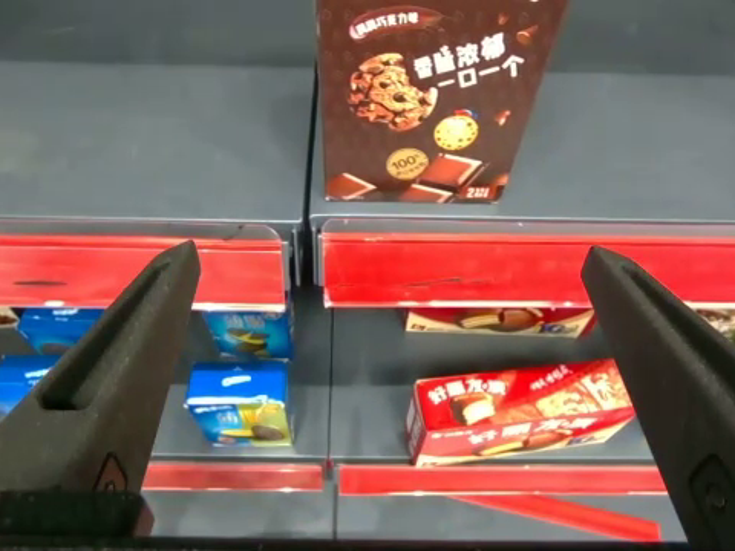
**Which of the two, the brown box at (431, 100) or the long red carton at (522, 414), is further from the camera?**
long red carton

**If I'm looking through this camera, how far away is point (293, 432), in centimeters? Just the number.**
57.0

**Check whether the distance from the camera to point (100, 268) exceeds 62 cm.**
No

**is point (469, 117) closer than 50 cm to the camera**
Yes

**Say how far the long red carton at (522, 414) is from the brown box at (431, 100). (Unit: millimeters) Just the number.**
383

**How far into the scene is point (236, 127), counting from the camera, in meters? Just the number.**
0.305

